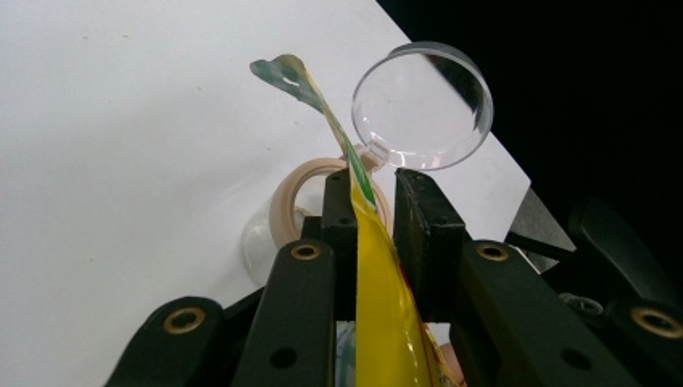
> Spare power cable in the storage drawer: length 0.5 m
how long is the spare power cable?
0.5 m
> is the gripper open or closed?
It's partly open, with the packet between the jaws.
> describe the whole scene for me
A black gripper is over a white table, with a yellow and green plastic packet between its jaws. Just beyond the jaws is a clear container with a beige rim and a round transparent lid flipped open. The area past the table edge is mostly dark.
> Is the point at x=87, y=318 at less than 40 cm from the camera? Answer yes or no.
yes
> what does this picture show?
A black gripper with a yellow and green packet at its jaws, next to an open clear jar on a white table.
